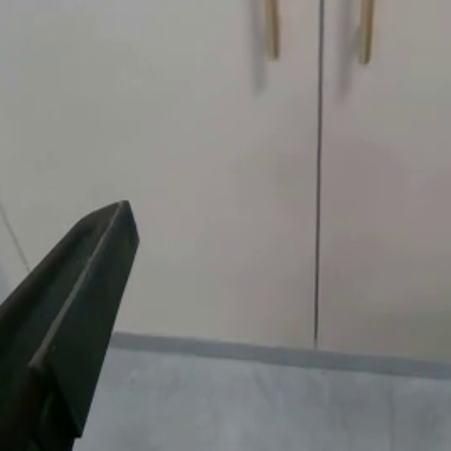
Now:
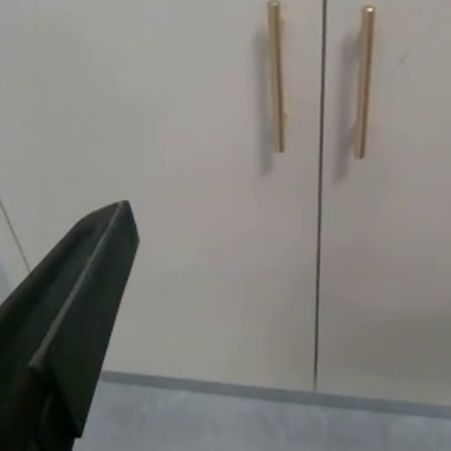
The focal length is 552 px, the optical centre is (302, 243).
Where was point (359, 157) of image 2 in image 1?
[364, 63]
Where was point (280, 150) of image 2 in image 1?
[274, 59]
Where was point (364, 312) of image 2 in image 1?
[368, 257]
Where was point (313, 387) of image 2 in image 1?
[314, 345]
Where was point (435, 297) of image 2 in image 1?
[446, 238]
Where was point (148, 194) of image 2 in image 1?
[130, 120]
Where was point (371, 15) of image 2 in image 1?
out of view
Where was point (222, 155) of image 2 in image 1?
[211, 71]
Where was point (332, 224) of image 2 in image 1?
[333, 153]
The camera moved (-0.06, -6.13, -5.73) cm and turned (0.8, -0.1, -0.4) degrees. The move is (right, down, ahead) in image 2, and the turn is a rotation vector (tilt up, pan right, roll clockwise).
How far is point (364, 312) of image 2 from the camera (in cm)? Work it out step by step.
Match in image 1: (368, 257)
Lens distortion: small
Without the rotation = (368, 257) rotated by (-0.8, 0.1, 0.4) degrees = (369, 265)
Parallax in y = 265 - 312 = -47 px
Pixels from centre = 265 - 243 = 22 px
Depth = (focal length * move down - pixels from centre * move ahead) / parallax = (552 * (-6.13) - 22 * (-5.73)) / (-47) = (-3383.76 - (-126.06)) / (-47) = -3257.7 / (-47) = 69.3 cm
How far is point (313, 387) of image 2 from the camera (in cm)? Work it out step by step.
Match in image 1: (314, 345)
Lens distortion: small
Without the rotation = (314, 345) rotated by (-0.8, 0.1, 0.4) degrees = (314, 353)
Parallax in y = 353 - 387 = -34 px
Pixels from centre = 353 - 243 = 110 px
Depth = (focal length * move down - pixels from centre * move ahead) / parallax = (552 * (-6.13) - 110 * (-5.73)) / (-34) = (-3383.76 - (-630.3)) / (-34) = -2753.46 / (-34) = 81.0 cm
